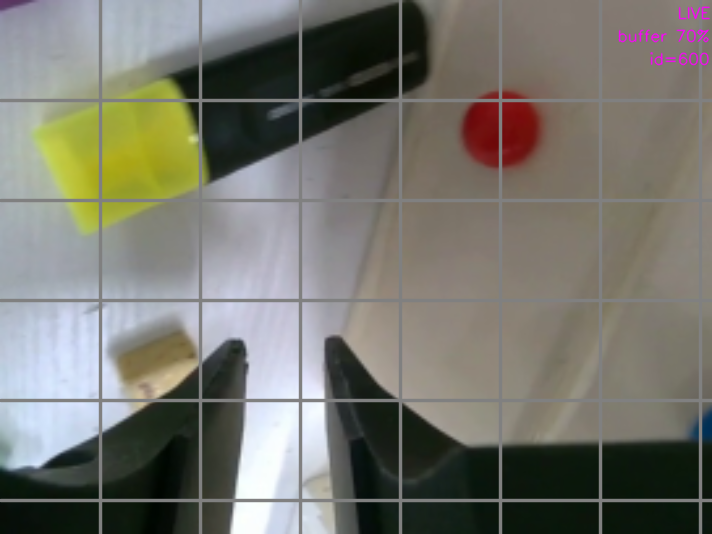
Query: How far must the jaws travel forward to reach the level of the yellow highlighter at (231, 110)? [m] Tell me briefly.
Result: Around 0.032 metres forward.
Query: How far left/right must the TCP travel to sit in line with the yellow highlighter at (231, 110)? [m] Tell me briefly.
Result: 0.012 metres to the left, roughly.
